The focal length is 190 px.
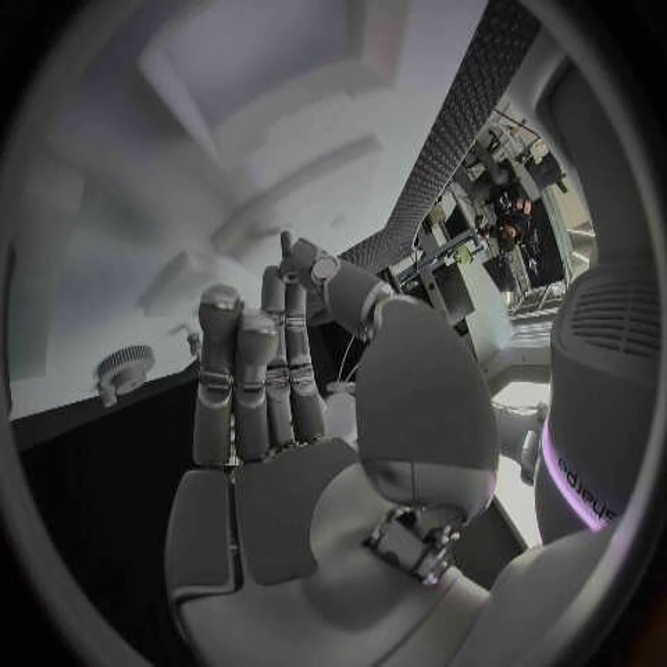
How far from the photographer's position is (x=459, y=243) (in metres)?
1.045

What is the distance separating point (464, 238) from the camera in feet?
3.237

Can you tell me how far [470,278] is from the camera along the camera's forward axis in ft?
8.211

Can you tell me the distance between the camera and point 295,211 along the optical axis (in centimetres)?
11.0

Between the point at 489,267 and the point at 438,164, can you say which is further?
the point at 489,267

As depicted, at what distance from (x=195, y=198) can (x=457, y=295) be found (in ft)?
4.565

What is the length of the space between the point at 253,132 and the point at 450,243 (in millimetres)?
1326

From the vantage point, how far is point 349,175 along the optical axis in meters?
0.106

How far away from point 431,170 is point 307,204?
157 mm

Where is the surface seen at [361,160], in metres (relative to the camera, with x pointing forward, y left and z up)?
(0.096, -0.020, 0.085)

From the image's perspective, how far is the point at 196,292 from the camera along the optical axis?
12.4 cm

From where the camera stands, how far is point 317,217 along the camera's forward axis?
0.430ft

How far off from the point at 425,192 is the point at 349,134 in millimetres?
193

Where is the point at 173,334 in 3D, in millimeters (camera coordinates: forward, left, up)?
(152, 159, -1)

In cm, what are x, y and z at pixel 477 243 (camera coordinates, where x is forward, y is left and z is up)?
(96.7, -99.3, 47.8)

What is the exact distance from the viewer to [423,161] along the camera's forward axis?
0.458ft

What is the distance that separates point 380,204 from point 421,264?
1045mm

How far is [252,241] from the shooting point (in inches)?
4.45

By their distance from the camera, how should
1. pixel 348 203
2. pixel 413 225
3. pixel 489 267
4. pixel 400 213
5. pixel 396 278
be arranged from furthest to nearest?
pixel 489 267
pixel 396 278
pixel 413 225
pixel 400 213
pixel 348 203

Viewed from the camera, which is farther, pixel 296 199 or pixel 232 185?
pixel 296 199

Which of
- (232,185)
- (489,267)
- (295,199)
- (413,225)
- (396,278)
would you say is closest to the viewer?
(232,185)

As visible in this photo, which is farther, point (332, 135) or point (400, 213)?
point (400, 213)

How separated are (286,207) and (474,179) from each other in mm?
2600
